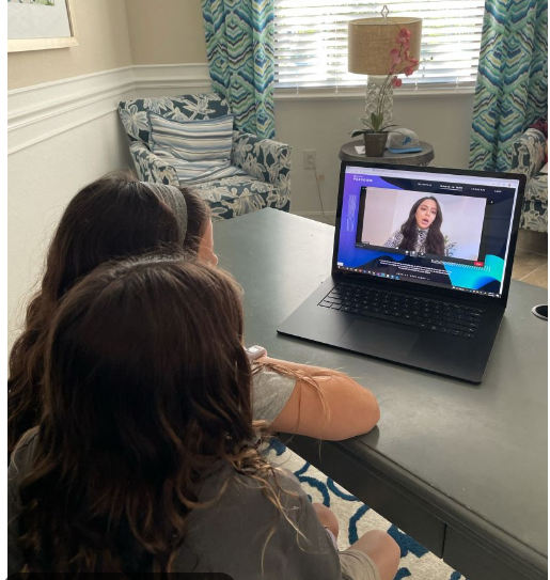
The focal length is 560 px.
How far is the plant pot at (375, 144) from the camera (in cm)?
299.2
